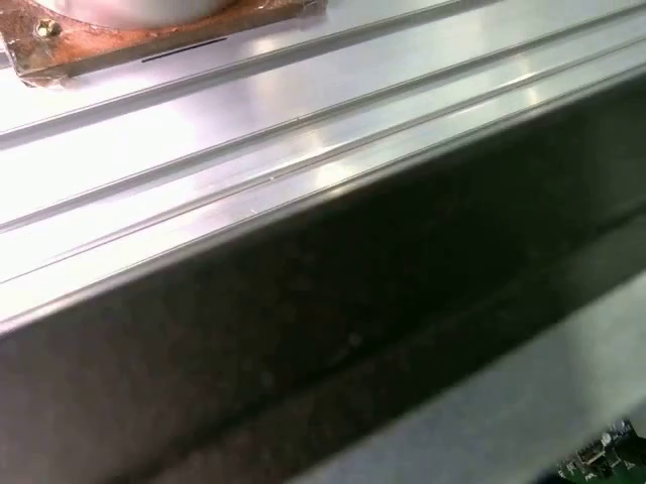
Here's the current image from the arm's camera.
Q: Out of the spot at (516, 36) and the spot at (295, 77), which is closer in? Tell me briefly.
A: The spot at (295, 77), it seems.
Q: camera to the spot at (109, 316) distance pls
Answer in a sentence.
A: It's 15.8 cm away.
Q: I need to know which is nearer the camera, the spot at (431, 63) or the spot at (82, 246). Answer in a sentence.
A: It's the spot at (82, 246).
Q: am i right that the spot at (275, 182) is further from camera than the spot at (437, 26)
Yes or no?
A: No
Q: Not the pixel distance, the real one: how far is the spot at (437, 26) from the spot at (431, 63)? Tell me briefly.
A: Roughly 2.6 cm in a straight line.
Q: How far does the spot at (275, 182) sit from the spot at (516, 36)? Tell me briefly.
A: About 17.9 cm.
Q: I'd like to know the distance between the spot at (295, 77) and the spot at (82, 246). Answer in a sentence.
A: It comes to 13.3 cm.
